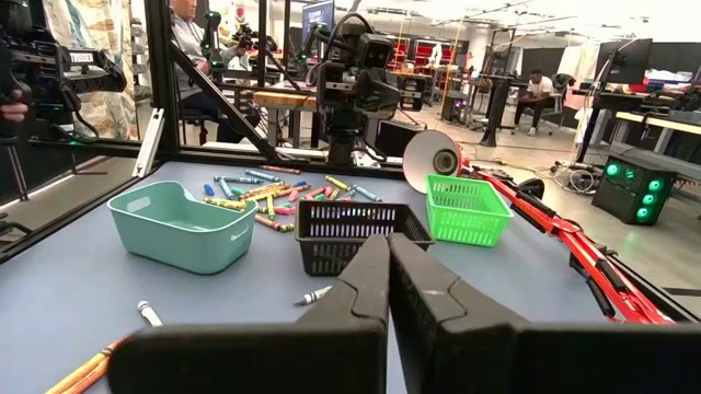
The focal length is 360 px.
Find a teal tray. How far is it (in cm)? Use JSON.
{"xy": [181, 231], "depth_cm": 37.0}
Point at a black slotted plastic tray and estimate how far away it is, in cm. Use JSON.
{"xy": [336, 223], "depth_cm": 47.0}
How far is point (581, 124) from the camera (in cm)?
367.8
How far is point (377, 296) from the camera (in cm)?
6.8
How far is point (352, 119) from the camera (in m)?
0.713
